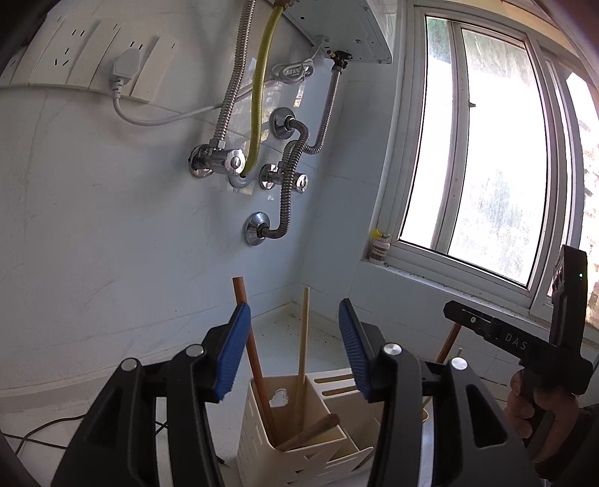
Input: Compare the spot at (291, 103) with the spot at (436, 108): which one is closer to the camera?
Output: the spot at (291, 103)
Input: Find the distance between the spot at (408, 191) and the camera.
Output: 0.541 m
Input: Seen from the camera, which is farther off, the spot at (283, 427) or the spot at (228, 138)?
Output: the spot at (228, 138)
